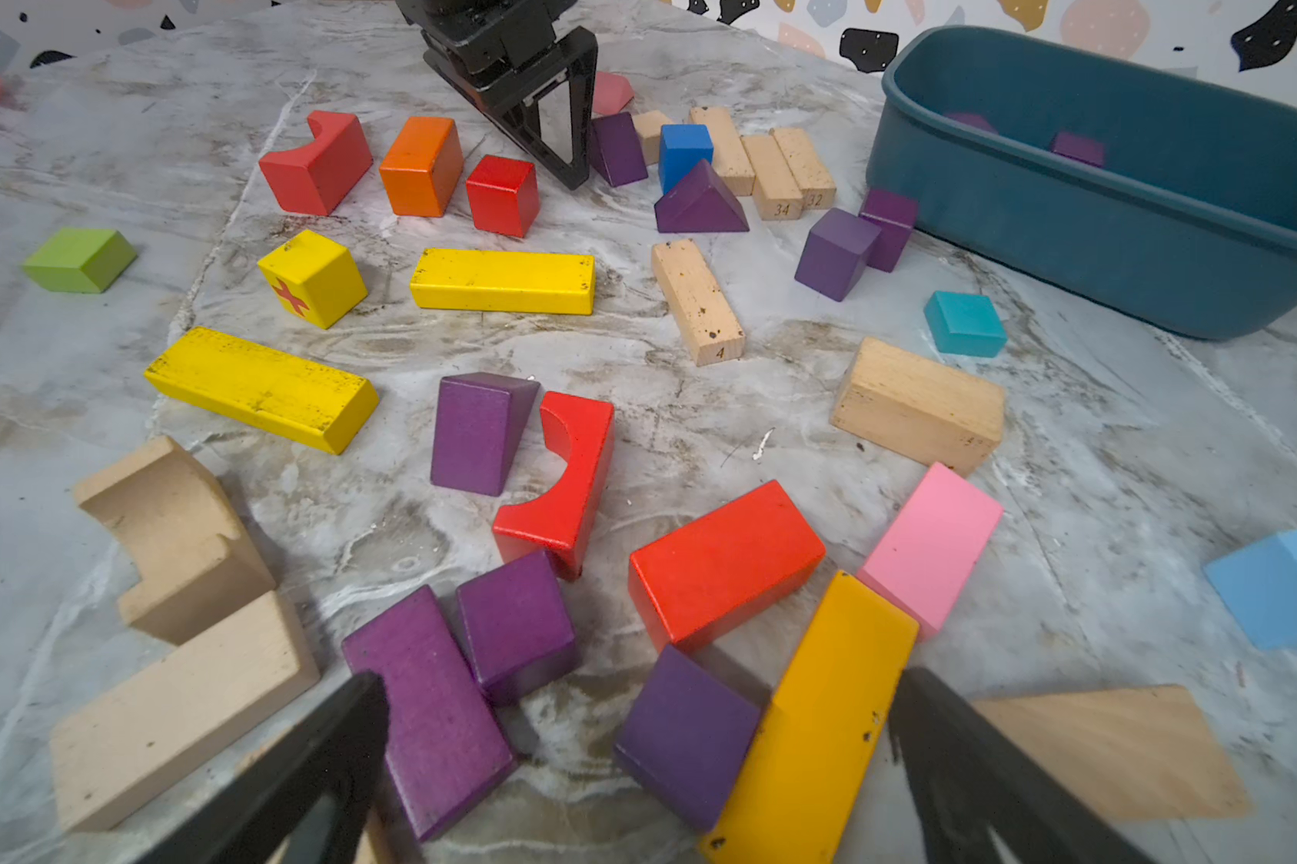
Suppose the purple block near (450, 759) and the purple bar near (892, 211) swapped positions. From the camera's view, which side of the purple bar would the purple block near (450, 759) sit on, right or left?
Right.

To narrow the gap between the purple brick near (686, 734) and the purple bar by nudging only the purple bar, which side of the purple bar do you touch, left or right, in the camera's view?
Right.

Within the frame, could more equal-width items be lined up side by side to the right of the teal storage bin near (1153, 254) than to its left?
No.

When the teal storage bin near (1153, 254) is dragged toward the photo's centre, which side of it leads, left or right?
Left.

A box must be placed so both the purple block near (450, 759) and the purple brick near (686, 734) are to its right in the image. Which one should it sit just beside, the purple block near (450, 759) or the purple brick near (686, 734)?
The purple block.

